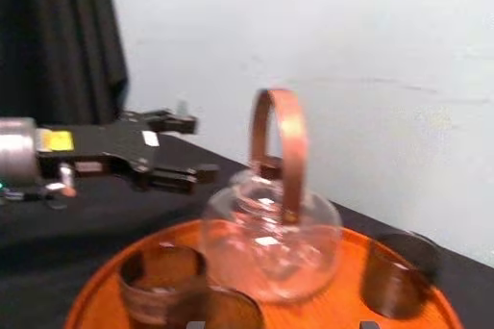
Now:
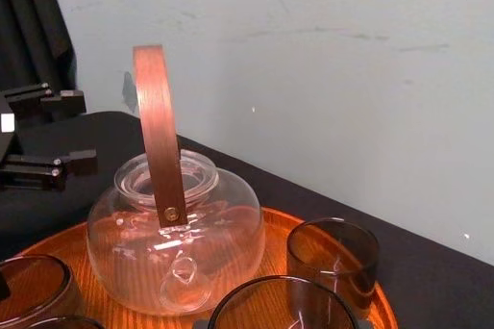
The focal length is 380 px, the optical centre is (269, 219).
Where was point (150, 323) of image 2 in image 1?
hidden
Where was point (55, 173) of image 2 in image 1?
[191, 180]
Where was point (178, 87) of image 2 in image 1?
[235, 117]
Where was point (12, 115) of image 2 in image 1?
[153, 133]
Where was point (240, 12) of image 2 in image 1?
[307, 60]
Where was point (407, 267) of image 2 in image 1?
[451, 277]
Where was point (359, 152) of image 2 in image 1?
[406, 181]
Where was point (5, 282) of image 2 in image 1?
[141, 264]
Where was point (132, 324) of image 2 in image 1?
hidden
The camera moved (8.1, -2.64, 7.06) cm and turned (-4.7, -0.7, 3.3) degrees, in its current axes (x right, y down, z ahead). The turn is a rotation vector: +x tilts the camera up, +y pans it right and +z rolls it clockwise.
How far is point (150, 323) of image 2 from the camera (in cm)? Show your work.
Match in image 1: hidden, so can't triangulate
Depth by eye ≈ 28.8 cm
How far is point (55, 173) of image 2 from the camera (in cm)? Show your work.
Match in image 1: (191, 180)
Lens distortion: small
With the camera's turn undone = (191, 180) rotated by (4.7, 0.7, -3.3) degrees = (192, 153)
Shift in x = 192 − 55 = 137 px
Pixels from centre = 192 − 269 = -77 px
Depth = (focal length × move right − pixels from centre × move ahead) / shift = (380 × 8.1 − (-77) × 7.06) / 137 = (3078 − (-543.62)) / 137 = 3621.62 / 137 = 26.4 cm
